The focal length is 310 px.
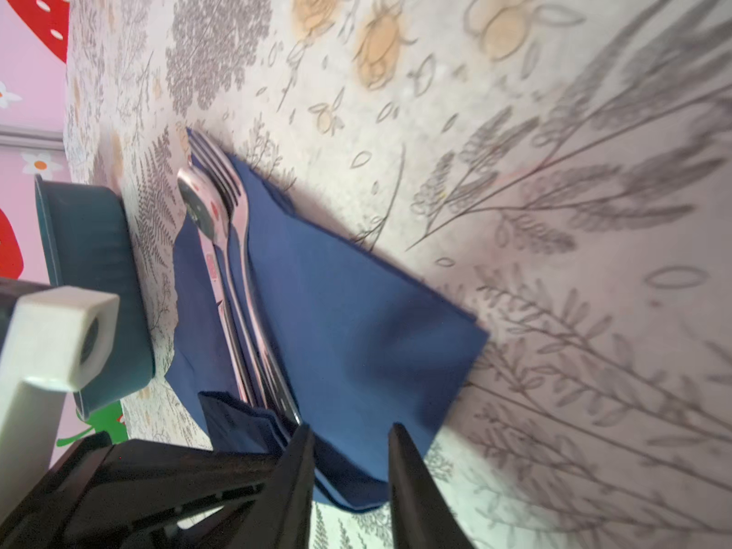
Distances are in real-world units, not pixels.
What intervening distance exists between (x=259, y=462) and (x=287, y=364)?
44 mm

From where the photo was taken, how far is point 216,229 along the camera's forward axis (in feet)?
0.57

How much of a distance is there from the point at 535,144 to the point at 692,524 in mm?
80

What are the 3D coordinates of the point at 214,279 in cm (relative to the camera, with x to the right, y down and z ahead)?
(-9.6, 0.3, 19.1)

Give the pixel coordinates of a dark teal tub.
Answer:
(91, 285)

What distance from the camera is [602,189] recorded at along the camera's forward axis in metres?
0.07

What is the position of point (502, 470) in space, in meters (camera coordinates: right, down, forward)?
(0.039, 0.052, 0.091)

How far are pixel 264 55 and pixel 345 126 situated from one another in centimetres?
6.1

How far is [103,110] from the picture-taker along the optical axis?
33.4 cm

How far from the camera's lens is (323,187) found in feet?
0.40

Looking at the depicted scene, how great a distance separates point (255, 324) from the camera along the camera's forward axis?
0.514 ft

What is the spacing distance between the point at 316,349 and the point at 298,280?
0.03 meters

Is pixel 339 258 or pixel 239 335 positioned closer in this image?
pixel 339 258

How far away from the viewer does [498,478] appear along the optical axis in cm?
9.2

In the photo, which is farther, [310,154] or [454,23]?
[310,154]

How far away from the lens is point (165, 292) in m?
0.27

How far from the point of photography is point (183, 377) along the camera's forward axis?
247 millimetres

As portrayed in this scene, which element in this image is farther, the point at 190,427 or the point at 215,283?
the point at 190,427
